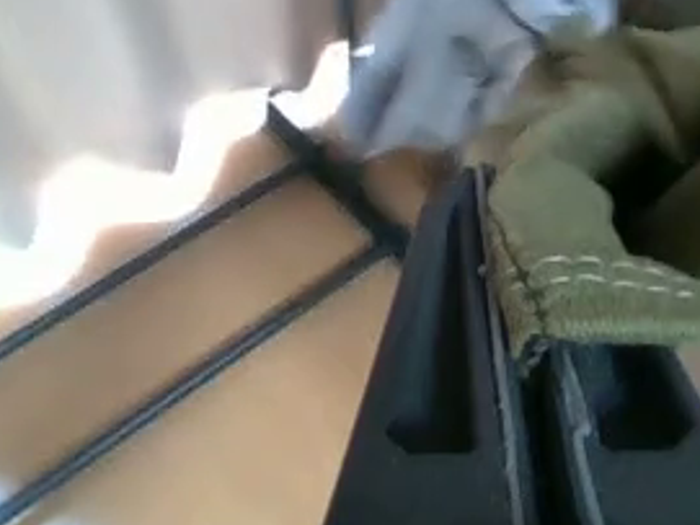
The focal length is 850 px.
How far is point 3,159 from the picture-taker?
921 mm

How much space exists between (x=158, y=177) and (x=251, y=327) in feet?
0.743

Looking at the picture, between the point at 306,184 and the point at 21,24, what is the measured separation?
367 millimetres

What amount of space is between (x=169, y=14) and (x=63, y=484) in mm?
504

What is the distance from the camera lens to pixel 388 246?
3.303ft

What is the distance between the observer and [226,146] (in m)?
1.104

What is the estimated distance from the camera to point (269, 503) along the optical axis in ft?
2.842

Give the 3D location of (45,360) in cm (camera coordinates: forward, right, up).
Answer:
(96.0, -32.6, -10.5)

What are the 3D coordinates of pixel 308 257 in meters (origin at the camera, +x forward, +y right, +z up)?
(1.015, -0.045, 0.007)

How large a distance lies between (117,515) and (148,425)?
94mm

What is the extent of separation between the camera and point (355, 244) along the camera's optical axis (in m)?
1.022

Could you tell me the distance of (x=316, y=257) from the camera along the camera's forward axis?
3.330 ft

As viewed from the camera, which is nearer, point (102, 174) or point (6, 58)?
point (6, 58)

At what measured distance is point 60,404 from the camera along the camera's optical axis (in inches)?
36.78

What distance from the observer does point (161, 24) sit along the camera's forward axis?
931mm

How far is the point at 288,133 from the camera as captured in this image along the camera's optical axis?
1094mm

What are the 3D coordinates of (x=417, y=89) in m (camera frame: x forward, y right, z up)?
(0.632, 0.052, 0.131)

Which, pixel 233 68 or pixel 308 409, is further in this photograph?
pixel 233 68

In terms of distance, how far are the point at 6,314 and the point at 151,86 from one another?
0.992 ft

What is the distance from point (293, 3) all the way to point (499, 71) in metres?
0.464
